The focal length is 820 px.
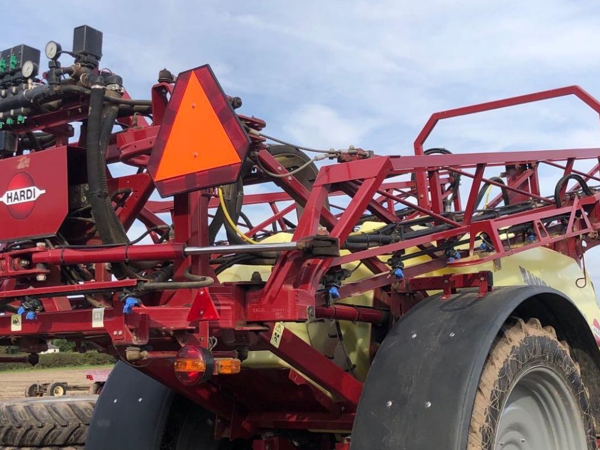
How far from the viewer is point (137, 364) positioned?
327 cm

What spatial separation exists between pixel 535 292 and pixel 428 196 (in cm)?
108

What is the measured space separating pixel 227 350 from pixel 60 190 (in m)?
0.97

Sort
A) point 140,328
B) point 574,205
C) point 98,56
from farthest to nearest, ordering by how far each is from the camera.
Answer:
1. point 574,205
2. point 98,56
3. point 140,328

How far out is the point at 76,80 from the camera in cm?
348

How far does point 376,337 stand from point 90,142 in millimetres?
1730

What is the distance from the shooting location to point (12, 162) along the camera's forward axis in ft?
12.2

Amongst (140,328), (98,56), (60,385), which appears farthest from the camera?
(60,385)

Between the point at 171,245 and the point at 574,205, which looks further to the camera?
the point at 574,205

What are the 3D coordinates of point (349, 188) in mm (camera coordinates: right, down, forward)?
(235, -169, 3845)

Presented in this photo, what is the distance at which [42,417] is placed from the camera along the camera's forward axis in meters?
7.83

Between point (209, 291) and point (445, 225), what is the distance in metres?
1.64

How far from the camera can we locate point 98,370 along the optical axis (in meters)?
15.0

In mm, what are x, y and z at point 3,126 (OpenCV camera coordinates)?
(-1325, -436, 3774)

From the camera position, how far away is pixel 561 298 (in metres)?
3.94

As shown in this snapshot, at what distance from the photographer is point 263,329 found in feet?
10.5

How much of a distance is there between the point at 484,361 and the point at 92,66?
2.05 meters

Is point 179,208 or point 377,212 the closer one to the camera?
point 179,208

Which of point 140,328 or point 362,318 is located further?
point 362,318

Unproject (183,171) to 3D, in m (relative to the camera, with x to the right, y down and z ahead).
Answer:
(-0.46, -0.21, 3.27)

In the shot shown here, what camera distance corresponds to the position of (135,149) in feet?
11.6

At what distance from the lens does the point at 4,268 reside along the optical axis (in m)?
3.52

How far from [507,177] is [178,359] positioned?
3.35 m
